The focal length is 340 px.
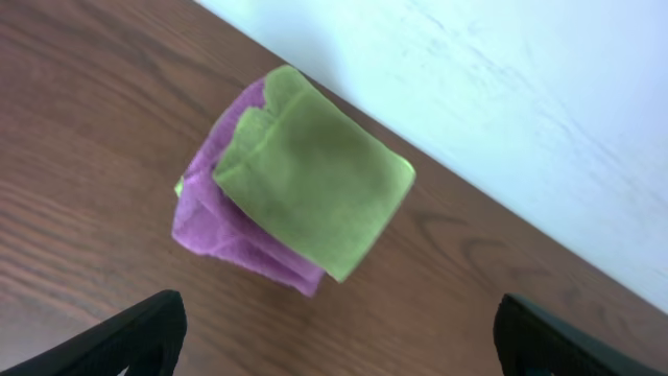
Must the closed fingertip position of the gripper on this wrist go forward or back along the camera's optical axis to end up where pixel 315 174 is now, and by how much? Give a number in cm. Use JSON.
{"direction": "forward", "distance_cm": 19.3}

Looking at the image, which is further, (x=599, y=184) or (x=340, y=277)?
(x=599, y=184)

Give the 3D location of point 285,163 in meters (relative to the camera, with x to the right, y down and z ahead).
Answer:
(-0.043, -0.021, 0.283)

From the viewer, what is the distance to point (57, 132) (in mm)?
305

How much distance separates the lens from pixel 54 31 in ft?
1.067

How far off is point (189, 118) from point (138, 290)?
179mm

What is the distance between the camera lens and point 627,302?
2.191 ft

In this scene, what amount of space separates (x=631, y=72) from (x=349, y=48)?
0.317 metres

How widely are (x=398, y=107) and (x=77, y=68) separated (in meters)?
0.380

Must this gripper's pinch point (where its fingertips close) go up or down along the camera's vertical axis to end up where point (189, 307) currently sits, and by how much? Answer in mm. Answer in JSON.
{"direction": "down", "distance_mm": 78}

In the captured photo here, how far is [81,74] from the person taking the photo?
1.070 ft

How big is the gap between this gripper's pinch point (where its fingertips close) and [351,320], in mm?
316

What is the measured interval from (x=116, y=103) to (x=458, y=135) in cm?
43.6

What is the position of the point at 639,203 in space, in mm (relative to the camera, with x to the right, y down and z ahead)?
(461, 22, 511)

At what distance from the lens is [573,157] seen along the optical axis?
47.5 cm

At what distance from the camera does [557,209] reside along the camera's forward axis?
578mm

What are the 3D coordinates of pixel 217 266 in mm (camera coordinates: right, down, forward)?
(-119, 78, 338)

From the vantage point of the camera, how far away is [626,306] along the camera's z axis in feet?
2.170

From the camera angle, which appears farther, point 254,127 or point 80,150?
point 80,150

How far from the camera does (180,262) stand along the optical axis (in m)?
0.323

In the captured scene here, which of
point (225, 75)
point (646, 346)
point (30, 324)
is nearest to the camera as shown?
point (30, 324)

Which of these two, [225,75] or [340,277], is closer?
[340,277]

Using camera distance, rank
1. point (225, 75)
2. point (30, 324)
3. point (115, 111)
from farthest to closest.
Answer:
1. point (225, 75)
2. point (115, 111)
3. point (30, 324)

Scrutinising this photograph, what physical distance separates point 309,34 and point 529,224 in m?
0.478

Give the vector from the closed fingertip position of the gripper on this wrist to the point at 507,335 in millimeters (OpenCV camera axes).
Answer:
(46, 5, -7)

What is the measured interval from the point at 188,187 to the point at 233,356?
0.172 metres

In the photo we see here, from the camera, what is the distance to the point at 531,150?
0.488 m
